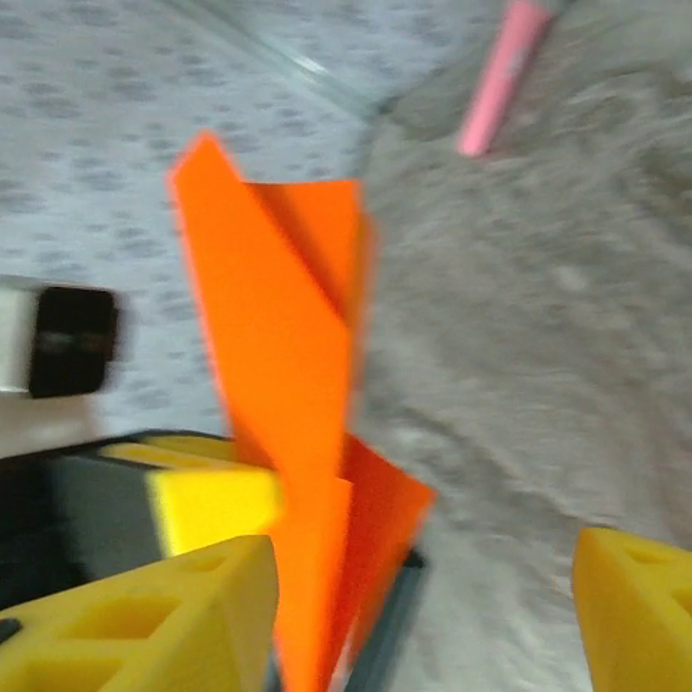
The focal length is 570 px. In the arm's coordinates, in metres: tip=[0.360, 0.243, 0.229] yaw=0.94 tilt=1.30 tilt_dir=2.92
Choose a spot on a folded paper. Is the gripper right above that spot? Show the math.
Folded paper: pixel (281, 375)
Going straight down, the gripper lands: right of the image
Error right in the image ≈ -0.076 m
Error up in the image ≈ 0.078 m
Image right, in the arm's axes = (cos(yaw), sin(yaw)) = (cos(0.94), sin(0.94)) = (0.590, 0.808)
Image up, in the arm's axes = (-sin(yaw), cos(yaw)) = (-0.808, 0.590)
Move = error right · image right + error up · image up = -0.076 · (0.590, 0.808) + 0.078 · (-0.808, 0.590) = (-0.108, -0.015) m
New position = tip + move = (0.360, 0.243) + (-0.108, -0.015) = (0.252, 0.228) m
Length of the move = √((-0.108)² + (-0.015)²) = 0.109 m
Lined up (within 0.02 m)? 0.109 ≥ 0.02, so no
